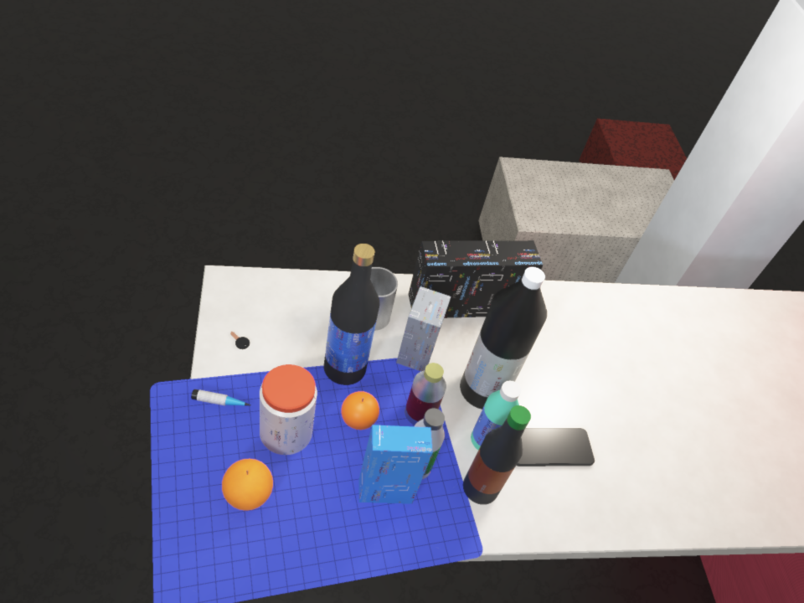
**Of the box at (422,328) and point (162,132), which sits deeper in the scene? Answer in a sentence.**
That would be point (162,132).

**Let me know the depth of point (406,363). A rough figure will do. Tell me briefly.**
Estimated at 4 feet.

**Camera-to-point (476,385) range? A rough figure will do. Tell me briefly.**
Somewhere near 4 feet.

